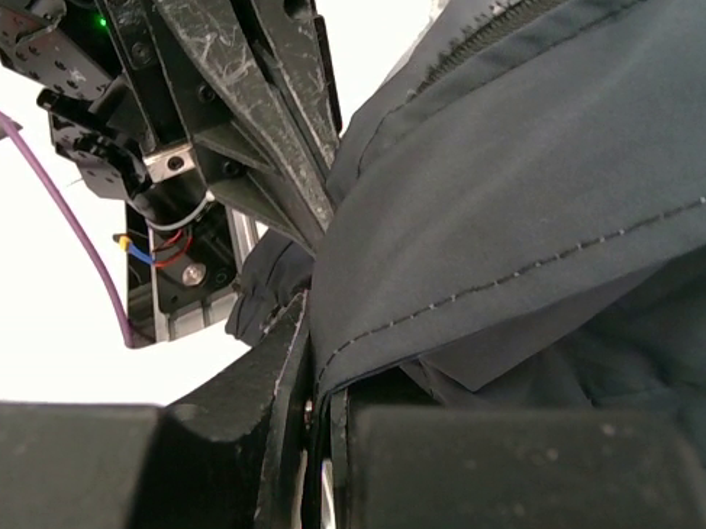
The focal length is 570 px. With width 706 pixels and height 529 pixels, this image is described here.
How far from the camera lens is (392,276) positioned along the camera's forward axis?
0.281ft

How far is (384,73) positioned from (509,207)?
0.44 metres

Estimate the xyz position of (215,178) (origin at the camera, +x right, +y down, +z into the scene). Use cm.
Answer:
(-5.1, -3.2, 20.9)

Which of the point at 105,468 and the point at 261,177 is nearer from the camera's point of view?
the point at 105,468

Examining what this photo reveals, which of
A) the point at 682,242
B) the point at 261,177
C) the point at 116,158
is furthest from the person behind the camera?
the point at 116,158

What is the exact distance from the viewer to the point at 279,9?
0.17 metres

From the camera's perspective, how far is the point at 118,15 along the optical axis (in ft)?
0.56

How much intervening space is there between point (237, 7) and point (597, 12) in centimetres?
11.5

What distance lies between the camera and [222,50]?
0.528 ft

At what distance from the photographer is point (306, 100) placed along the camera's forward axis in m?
0.17

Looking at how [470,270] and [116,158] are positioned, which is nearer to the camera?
[470,270]

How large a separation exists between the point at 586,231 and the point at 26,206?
2.089 feet

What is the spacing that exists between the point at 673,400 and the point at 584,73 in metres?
0.16

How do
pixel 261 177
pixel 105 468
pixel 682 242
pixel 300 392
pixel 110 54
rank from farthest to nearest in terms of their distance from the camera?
pixel 110 54, pixel 261 177, pixel 300 392, pixel 682 242, pixel 105 468

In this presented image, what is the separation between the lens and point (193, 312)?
1.420 ft

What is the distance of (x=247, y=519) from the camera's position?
0.07m

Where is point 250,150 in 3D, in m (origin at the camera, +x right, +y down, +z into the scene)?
(-0.033, -0.037, 0.182)

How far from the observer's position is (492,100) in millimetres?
94

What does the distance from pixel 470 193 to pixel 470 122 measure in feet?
0.05

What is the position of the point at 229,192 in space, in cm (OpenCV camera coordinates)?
(-4.5, -2.6, 20.5)

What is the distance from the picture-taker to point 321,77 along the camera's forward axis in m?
0.17

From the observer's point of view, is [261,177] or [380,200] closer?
[380,200]

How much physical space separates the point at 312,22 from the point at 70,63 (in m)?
0.17
